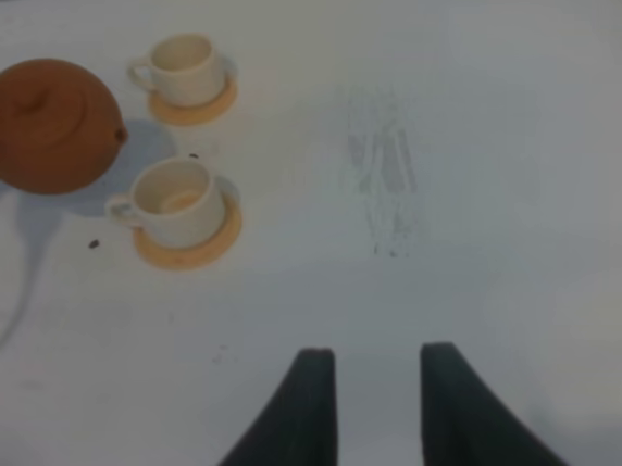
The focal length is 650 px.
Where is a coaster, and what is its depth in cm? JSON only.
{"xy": [201, 254], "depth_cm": 42.2}
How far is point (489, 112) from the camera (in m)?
0.495
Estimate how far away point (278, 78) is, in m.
0.543
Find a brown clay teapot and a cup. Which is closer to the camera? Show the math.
Brown clay teapot: pixel (63, 134), depth ≈ 34.7 cm
Cup: pixel (185, 64), depth ≈ 52.1 cm
Comparison: 34.7 < 52.1
Answer: brown clay teapot
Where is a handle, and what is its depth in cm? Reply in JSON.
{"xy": [141, 63], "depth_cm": 50.8}
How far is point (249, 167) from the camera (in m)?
0.477
